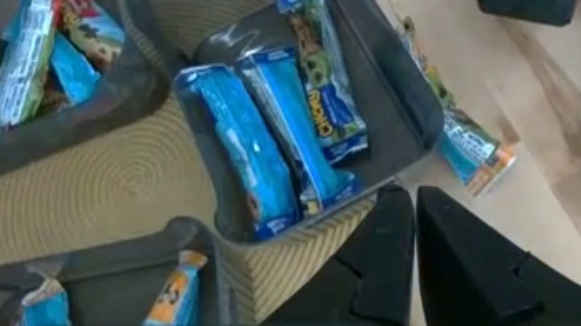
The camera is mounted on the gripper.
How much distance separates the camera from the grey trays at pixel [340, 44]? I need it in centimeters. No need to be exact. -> Around 38 centimeters.
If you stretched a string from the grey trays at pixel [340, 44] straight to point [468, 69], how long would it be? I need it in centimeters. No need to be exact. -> Around 9 centimeters, point to point.
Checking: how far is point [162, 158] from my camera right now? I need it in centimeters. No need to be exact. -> Looks like 41 centimeters.
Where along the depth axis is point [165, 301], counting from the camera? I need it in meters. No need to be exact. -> 0.34 meters or so.
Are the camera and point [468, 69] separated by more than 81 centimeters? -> no
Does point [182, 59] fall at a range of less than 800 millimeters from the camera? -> yes
